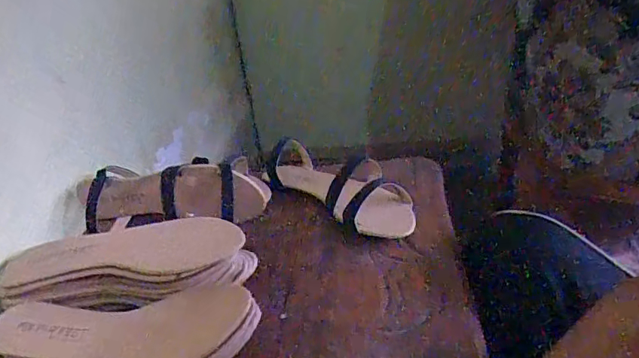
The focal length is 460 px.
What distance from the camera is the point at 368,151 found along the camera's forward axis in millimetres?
532

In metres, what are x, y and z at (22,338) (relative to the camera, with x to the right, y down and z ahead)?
(-0.249, 0.134, 0.387)

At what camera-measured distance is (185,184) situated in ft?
1.705

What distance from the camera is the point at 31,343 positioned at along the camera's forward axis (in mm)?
383

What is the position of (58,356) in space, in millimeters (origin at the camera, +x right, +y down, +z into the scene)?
(-210, 143, 370)

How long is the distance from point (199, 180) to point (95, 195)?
0.432 ft

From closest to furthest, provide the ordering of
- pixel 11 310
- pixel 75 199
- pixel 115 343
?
pixel 115 343 → pixel 11 310 → pixel 75 199

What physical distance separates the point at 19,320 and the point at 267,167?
1.063 ft

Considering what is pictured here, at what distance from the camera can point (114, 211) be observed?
0.549 m

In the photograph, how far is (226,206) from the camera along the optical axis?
531mm

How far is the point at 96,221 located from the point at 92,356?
219mm

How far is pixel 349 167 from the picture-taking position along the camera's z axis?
540mm

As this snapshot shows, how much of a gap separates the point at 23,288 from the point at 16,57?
10.16 inches

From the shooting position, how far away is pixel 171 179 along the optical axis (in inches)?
20.41

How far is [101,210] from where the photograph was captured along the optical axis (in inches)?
21.48

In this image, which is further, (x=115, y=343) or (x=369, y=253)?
(x=369, y=253)

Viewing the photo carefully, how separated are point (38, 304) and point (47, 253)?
0.164 feet

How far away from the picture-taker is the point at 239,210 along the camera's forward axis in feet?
1.759

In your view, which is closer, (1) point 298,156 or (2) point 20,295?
(2) point 20,295

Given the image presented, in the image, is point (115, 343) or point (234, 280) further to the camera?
point (234, 280)

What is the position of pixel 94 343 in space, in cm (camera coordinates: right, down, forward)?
(-18.4, 13.5, 37.7)

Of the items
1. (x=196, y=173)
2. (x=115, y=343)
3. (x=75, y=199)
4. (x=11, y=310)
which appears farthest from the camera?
(x=75, y=199)

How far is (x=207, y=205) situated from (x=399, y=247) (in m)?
0.223
